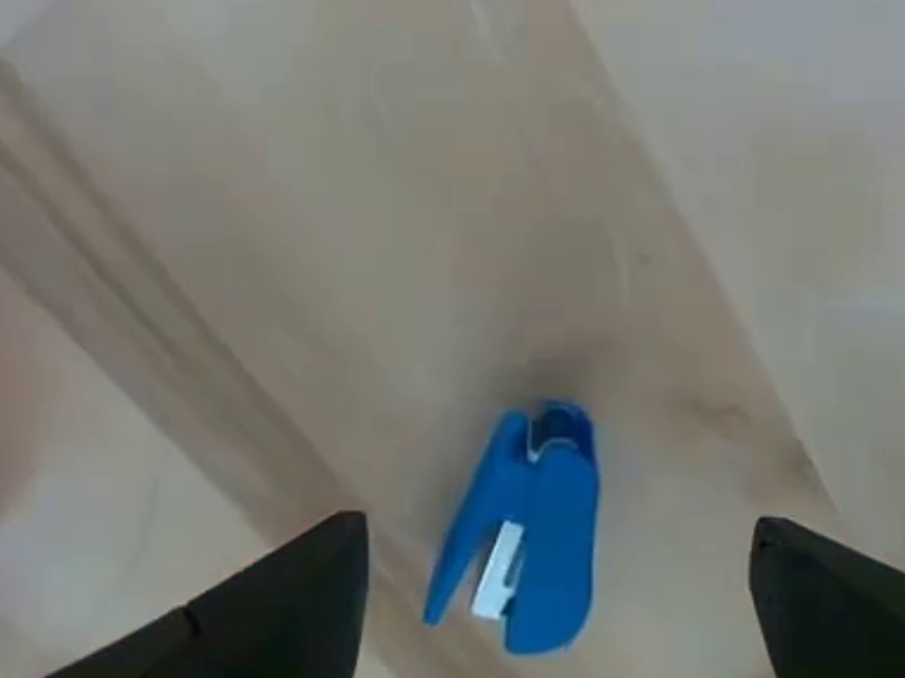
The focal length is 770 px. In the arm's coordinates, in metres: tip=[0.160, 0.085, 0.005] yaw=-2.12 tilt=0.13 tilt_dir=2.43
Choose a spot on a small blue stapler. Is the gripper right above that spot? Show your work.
Small blue stapler: pixel (532, 492)
Going straight down, the gripper lands at: (566, 540)
Gap right in the image ~ -0.005 m
Gap up in the image ~ 0.006 m
Image right, in the arm's axes = (cos(yaw), sin(yaw)) = (cos(-2.12), sin(-2.12)) = (-0.522, -0.853)
Image up, in the arm's axes = (-sin(yaw), cos(yaw)) = (0.853, -0.522)
Move = gap right * image right + gap up * image up = -0.005 * (-0.522, -0.853) + 0.006 * (0.853, -0.522) = (0.008, 0.001) m
New position = tip + move = (0.160, 0.085) + (0.008, 0.001) = (0.168, 0.086) m
Length of the move = sqrt(0.008**2 + 0.001**2) = 0.008 m
Lined up (within 0.02 m)? 0.008 < 0.02, so yes
